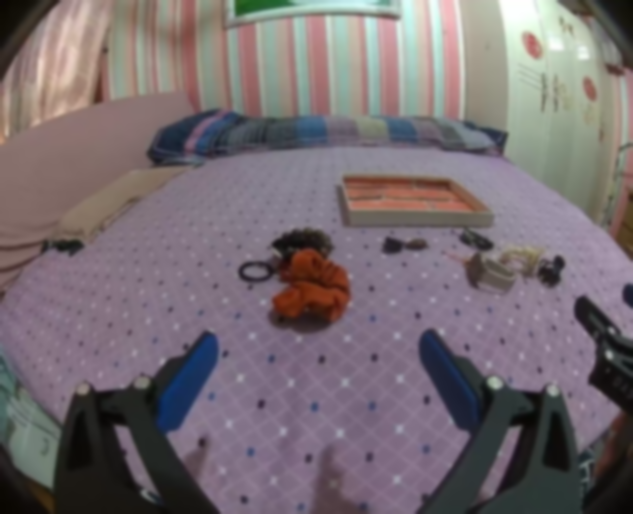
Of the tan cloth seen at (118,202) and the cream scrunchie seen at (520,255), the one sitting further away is the tan cloth.
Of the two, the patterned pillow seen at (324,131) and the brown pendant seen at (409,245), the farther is the patterned pillow.
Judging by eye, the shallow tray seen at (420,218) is 0.440 m from the camera.
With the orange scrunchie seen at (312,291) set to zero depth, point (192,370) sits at -0.173 m.
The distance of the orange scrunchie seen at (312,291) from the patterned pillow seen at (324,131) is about 1.147 m.
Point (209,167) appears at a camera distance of 1.016 m.
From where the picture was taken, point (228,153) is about 1.204 m away.
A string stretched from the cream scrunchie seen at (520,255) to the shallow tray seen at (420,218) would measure 0.210 m.
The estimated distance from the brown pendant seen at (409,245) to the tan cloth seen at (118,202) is 0.977 m.
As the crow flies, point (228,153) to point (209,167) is 0.243 m.
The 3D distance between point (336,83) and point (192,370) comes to 1.975 m.
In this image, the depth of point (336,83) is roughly 1.499 m.
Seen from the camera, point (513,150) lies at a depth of 1.079 m.
